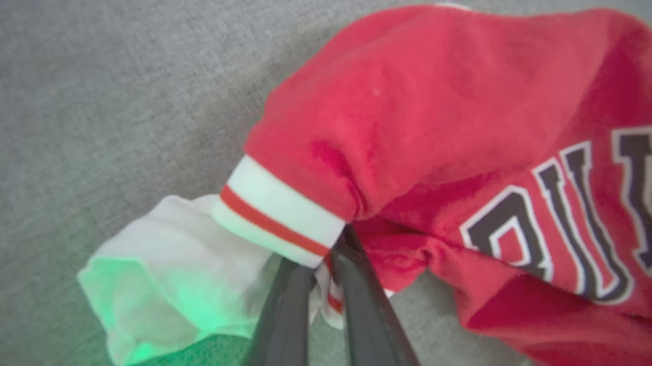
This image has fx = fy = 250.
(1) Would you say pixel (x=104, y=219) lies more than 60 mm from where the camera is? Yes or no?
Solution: yes
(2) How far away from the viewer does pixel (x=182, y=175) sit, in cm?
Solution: about 8.6 cm
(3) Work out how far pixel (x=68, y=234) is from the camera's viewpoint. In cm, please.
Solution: about 7.7 cm
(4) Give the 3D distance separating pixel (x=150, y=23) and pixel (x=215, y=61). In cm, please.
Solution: about 2.6 cm
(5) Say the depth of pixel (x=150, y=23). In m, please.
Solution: about 0.086 m
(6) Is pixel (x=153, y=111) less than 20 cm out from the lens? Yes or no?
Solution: yes
